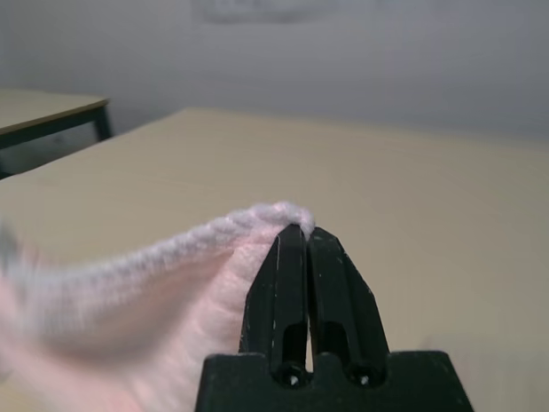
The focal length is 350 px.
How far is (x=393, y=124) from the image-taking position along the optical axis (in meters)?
1.189

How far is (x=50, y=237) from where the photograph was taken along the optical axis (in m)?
0.524

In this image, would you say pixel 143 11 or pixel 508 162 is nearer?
pixel 508 162

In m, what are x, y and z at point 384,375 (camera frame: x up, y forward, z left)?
(-0.031, 0.065, -0.020)

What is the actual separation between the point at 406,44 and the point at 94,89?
1485 mm

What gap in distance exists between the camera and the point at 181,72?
1.470 metres

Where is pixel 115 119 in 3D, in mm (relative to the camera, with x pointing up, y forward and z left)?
(448, 1776, 822)

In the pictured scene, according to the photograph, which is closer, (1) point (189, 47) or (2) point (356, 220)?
(2) point (356, 220)

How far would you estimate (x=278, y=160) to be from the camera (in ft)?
2.637

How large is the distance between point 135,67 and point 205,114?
0.609m

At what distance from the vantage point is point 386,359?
0.220 ft

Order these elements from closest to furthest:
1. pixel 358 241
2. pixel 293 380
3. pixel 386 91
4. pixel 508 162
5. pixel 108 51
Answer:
pixel 293 380 < pixel 358 241 < pixel 508 162 < pixel 386 91 < pixel 108 51

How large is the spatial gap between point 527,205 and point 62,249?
2.472 feet

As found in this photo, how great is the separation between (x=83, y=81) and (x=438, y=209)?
1.818 metres

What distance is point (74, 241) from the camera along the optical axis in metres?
0.514

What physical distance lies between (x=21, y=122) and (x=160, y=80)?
60.4cm

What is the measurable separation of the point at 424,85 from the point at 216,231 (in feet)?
3.711

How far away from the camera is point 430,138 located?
0.933 meters

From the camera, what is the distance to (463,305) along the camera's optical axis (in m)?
0.400

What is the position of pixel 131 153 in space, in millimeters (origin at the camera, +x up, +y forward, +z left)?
(132, 859, 356)

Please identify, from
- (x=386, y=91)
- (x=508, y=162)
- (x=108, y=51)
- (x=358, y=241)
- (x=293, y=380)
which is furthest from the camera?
(x=108, y=51)

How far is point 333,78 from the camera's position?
3.949 feet

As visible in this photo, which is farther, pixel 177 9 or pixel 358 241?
pixel 177 9
